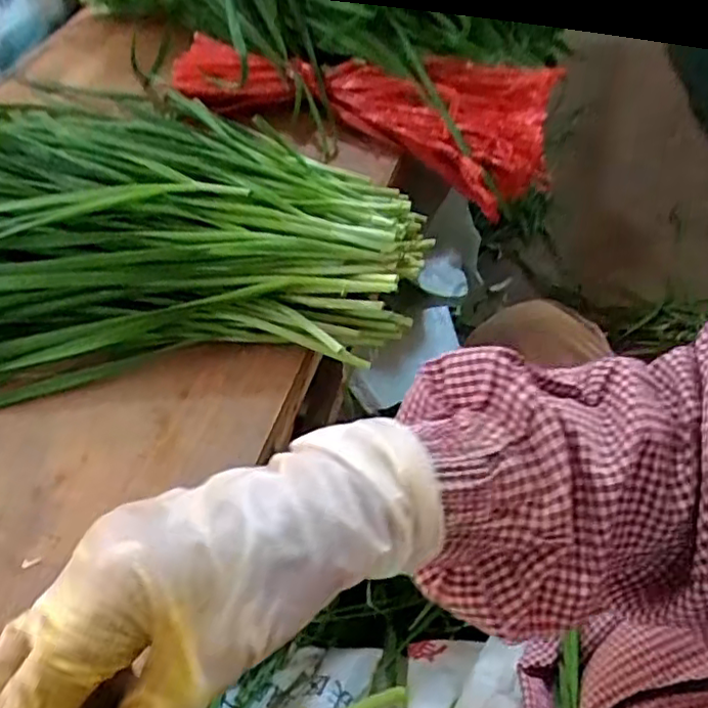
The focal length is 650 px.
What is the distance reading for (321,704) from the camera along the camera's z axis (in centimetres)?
44.9

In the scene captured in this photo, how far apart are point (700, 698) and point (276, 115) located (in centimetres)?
49.2

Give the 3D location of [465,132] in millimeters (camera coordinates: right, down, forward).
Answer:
(84, -169, 498)

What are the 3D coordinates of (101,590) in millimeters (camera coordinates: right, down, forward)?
(-69, 65, 179)

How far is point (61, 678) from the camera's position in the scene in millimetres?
172

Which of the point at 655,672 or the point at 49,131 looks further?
the point at 49,131

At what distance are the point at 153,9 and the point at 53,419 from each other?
521 mm

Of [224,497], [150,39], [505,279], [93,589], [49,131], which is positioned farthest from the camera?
[505,279]

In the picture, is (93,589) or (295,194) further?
(295,194)

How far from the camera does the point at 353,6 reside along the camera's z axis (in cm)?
55.7

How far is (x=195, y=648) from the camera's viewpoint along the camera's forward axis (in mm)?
184

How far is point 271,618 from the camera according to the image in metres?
0.194

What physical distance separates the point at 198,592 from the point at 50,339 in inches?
11.90

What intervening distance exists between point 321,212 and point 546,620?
26.7 cm

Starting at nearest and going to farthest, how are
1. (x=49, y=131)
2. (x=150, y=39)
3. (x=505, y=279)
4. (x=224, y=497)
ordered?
(x=224, y=497) → (x=49, y=131) → (x=150, y=39) → (x=505, y=279)

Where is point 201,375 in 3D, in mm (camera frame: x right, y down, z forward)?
(-100, 14, 429)

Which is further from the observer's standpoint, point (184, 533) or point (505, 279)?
point (505, 279)

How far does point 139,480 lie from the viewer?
1.282 feet

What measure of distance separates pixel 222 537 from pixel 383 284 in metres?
0.232

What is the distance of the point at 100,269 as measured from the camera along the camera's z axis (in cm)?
42.4

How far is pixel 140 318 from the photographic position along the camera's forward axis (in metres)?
0.432

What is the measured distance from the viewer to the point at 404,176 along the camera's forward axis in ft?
1.823

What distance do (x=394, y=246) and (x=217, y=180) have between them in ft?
0.405
